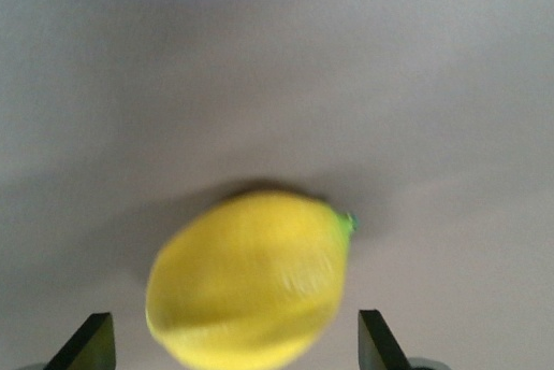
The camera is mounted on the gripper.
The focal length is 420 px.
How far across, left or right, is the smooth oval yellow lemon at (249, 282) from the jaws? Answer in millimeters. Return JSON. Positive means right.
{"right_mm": 6}
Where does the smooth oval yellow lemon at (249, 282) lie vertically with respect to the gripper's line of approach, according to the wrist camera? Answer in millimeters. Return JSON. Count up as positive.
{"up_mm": 24}
